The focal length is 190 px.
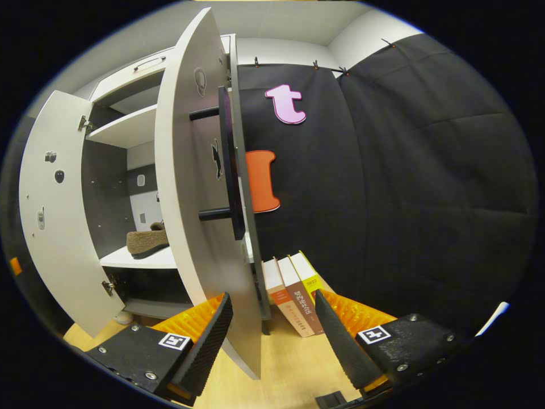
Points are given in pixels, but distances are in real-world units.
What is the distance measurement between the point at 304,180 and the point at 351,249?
52.3 centimetres

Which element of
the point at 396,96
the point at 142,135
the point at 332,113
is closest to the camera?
the point at 142,135

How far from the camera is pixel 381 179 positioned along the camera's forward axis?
84.4cm

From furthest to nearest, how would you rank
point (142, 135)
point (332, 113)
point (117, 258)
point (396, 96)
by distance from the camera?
point (332, 113) → point (396, 96) → point (142, 135) → point (117, 258)

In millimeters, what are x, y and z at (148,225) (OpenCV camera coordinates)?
(-541, 100, 659)

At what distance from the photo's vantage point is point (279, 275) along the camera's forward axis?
1.426ft

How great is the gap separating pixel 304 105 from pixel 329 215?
2.347ft

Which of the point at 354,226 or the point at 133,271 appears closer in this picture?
the point at 133,271

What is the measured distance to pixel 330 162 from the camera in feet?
2.977

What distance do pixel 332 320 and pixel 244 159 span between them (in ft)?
1.106

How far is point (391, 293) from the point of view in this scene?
745 millimetres

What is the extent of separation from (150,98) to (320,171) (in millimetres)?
903

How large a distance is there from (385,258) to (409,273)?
179 millimetres

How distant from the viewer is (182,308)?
442 mm

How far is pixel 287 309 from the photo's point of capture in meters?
0.393

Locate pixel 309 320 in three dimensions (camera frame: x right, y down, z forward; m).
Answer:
(0.107, 0.362, 0.404)

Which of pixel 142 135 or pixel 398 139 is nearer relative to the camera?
pixel 142 135

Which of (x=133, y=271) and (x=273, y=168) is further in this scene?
(x=273, y=168)

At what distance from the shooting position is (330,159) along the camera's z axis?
907 millimetres

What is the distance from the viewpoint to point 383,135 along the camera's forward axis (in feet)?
2.601

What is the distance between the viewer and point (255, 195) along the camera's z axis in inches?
33.21

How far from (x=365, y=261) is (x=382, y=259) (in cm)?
13.7

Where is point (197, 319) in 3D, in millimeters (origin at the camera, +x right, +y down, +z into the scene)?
(-50, 87, 92)
